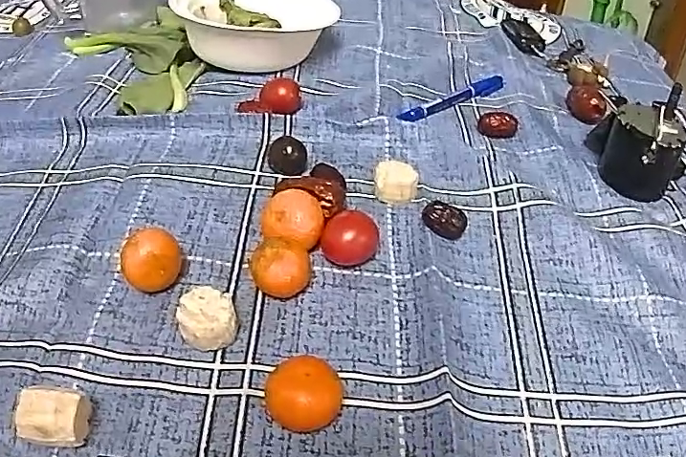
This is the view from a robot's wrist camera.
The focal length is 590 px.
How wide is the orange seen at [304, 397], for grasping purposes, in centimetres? Edge to edge, the orange seen at [304, 397] spans 3.3 cm.
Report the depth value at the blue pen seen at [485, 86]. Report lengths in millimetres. The blue pen seen at [485, 86] lies at roughly 489 mm from the camera.
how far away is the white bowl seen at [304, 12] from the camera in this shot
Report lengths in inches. The z-distance from the camera to the white bowl seen at [304, 12] is 19.7 in.
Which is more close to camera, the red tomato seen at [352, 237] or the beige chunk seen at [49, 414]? Weighing the red tomato seen at [352, 237] against the beige chunk seen at [49, 414] for camera distance, the nearer is the beige chunk.
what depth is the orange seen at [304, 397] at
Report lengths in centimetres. From where the picture was taken, the orange seen at [304, 397] is about 23.9 cm away.
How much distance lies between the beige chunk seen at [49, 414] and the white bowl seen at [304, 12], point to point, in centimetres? The vector from the beige chunk seen at [49, 414] to the white bowl seen at [304, 12] has a length of 42.7 cm.
